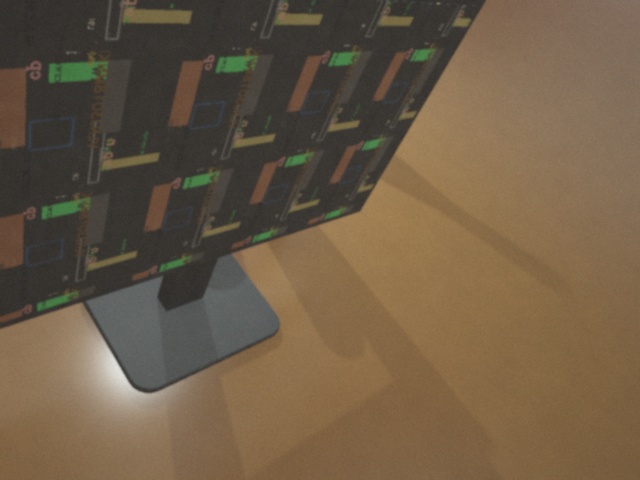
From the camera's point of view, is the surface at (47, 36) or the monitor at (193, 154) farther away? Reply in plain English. Between the monitor at (193, 154) and the surface at (47, 36), the one lying at greater depth is the monitor at (193, 154).
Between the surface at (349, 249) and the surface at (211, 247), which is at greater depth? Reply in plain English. For the surface at (349, 249) versus the surface at (211, 247), the deeper object is the surface at (349, 249).
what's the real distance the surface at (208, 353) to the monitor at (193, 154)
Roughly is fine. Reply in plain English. The straight-line distance between the surface at (208, 353) and the monitor at (193, 154) is 291 mm.
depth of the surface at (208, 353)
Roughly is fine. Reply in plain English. The depth of the surface at (208, 353) is 681 mm.
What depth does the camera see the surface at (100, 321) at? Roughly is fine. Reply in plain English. The surface at (100, 321) appears at a camera distance of 655 mm.
